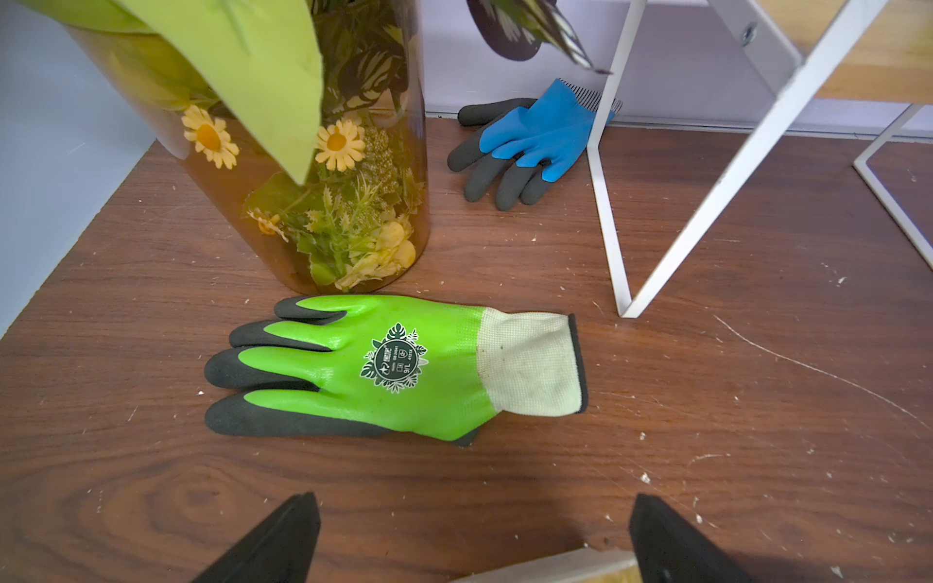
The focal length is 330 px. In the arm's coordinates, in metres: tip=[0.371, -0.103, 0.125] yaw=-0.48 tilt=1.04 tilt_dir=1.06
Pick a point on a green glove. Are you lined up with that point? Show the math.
Green glove: at (364, 365)
Spot straight below the gripper: (456, 515)
Gap right in the picture ≈ -0.060 m
Gap up in the picture ≈ 0.077 m
Picture right, in the arm's axes = (cos(yaw), sin(yaw)) = (cos(-0.48), sin(-0.48)) = (0.887, -0.462)
Picture up, in the arm's axes = (-sin(yaw), cos(yaw)) = (0.462, 0.887)
Move = gap right × picture right + gap up × picture up = -0.060 × (0.887, -0.462) + 0.077 × (0.462, 0.887) = (-0.018, 0.096) m
Goal = tip + move = (0.371, -0.103) + (-0.018, 0.096) = (0.353, -0.007) m
Length of the move = √((-0.018)² + 0.096²) = 0.098 m
Lined up (within 0.02 m)? 0.098 ≥ 0.02, so no
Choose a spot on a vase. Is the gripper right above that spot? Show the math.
Vase: at (338, 231)
Spot straight below the gripper: (456, 515)
Gap right in the picture ≈ -0.077 m
Gap up in the picture ≈ 0.141 m
Picture right, in the arm's axes = (cos(yaw), sin(yaw)) = (cos(-0.48), sin(-0.48)) = (0.887, -0.462)
Picture up, in the arm's axes = (-sin(yaw), cos(yaw)) = (0.462, 0.887)
Move = gap right × picture right + gap up × picture up = -0.077 × (0.887, -0.462) + 0.141 × (0.462, 0.887) = (-0.003, 0.161) m
Goal = tip + move = (0.371, -0.103) + (-0.003, 0.161) = (0.368, 0.058) m
Length of the move = √((-0.003)² + 0.161²) = 0.161 m
Lined up (within 0.02 m)? 0.161 ≥ 0.02, so no
